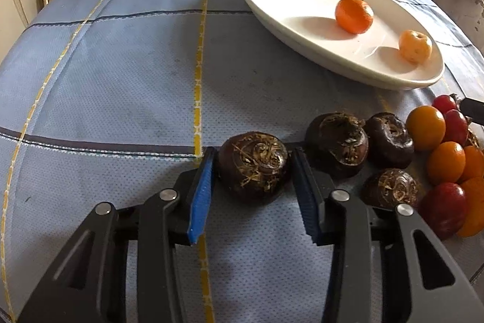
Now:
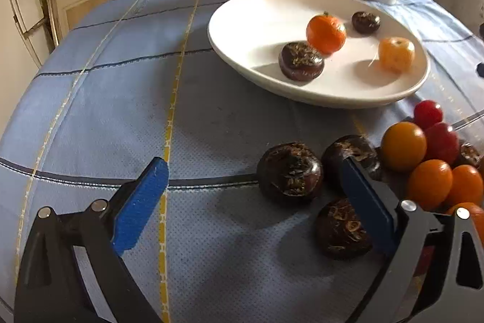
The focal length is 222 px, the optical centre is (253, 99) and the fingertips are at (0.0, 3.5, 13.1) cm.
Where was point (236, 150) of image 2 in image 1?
[277, 116]
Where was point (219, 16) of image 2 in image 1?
out of view
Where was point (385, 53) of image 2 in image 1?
[406, 44]
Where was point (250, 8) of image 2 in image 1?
out of view
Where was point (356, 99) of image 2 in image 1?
[392, 78]
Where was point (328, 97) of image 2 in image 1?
[370, 72]
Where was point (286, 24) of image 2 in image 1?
[312, 0]
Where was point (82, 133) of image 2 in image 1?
[87, 89]
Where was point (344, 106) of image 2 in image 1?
[376, 84]
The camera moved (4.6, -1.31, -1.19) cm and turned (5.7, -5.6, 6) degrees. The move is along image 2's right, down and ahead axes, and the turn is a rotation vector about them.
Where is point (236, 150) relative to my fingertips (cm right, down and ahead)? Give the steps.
Same point in image 1: (277, 116)
Lens distortion: small
Without the rotation = (277, 116) rotated by (-5.7, 5.6, -6) degrees = (303, 135)
Shift in x = 303 - 236 = 67 px
Pixels from centre = 303 - 253 = 50 px
Depth = (focal length * move right - pixels from centre * move ahead) / shift = (222 * 4.6 - 50 * (-1.19)) / 67 = (1021.2 - (-59.5)) / 67 = 1080.7 / 67 = 16.1 cm
Right of the camera = (x - centre x) * depth / focal length = (236 - 253) * 16.1 / 222 = -1.2 cm
Down from the camera = (y - centre y) * depth / focal length = (150 - 99) * 16.1 / 222 = 3.7 cm
From the fingertips = (right, down, depth) - fingertips = (-1.2, 3.7, 16.1) - (0.0, 3.5, 13.1) = (-1.2, 0.2, 3.0) cm
Between the fingers? no
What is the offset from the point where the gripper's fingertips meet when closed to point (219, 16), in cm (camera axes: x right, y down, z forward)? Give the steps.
Same point in image 1: out of view, so can't triangulate
Depth: about 24.6 cm
Right of the camera: about -4.0 cm
Down from the camera: about -9.8 cm
From the fingertips = (right, down, depth) - fingertips = (-4.0, -9.8, 24.6) - (0.0, 3.5, 13.1) = (-4.0, -13.3, 11.5) cm
Between the fingers? no
